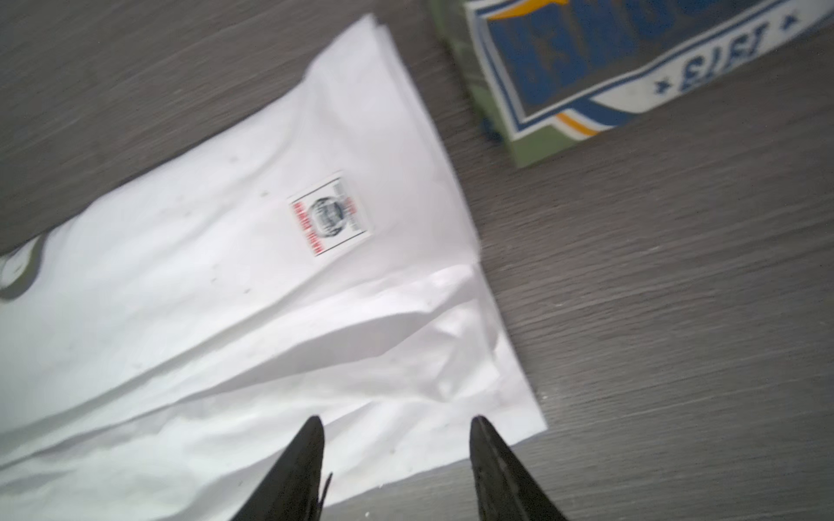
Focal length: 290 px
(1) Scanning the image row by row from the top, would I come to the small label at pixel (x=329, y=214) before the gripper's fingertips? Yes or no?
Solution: Yes.
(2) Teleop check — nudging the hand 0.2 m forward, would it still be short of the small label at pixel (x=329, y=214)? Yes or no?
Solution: No.
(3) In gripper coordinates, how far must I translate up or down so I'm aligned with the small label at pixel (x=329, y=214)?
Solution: 0.032 m up.
